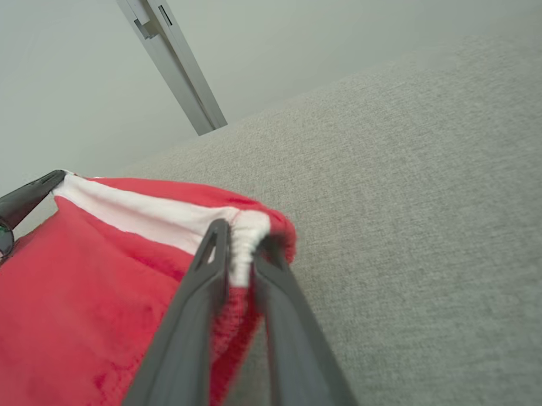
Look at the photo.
> How far back from the lens is point (x=494, y=318) in centimetres? Round it.
Approx. 11 cm
> What distance separates point (x=519, y=130) from the camera in centimetres? Round it.
Approx. 17 cm
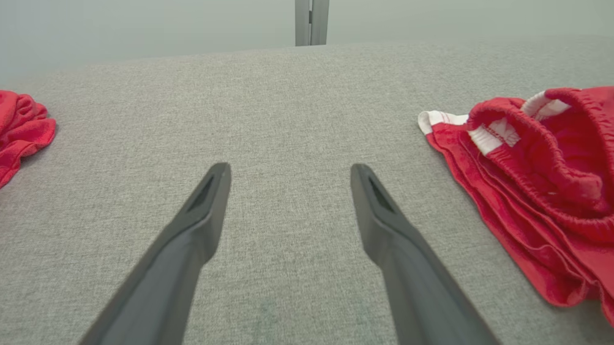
> How far back from the lens is point (x=212, y=3) in centimetres? Round it.
Approx. 58 cm
> What distance separates point (x=262, y=213) from the camera in centimetres? Round it.
Approx. 19 cm
